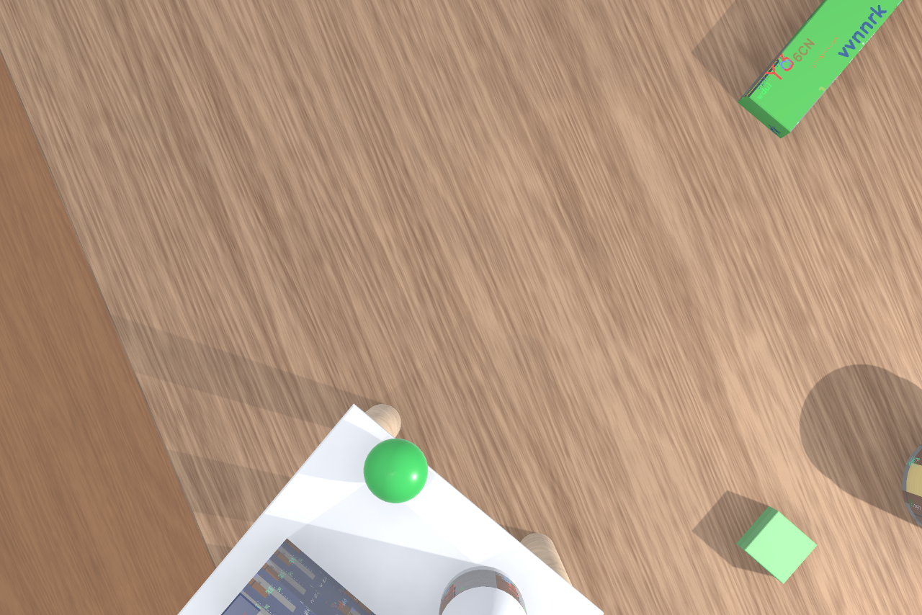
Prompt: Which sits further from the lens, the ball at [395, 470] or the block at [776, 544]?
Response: The block.

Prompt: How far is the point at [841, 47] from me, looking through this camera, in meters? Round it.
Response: About 1.2 m.

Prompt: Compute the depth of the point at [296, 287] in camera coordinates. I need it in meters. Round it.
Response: About 1.3 m.

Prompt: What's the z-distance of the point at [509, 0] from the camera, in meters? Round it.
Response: About 1.3 m.

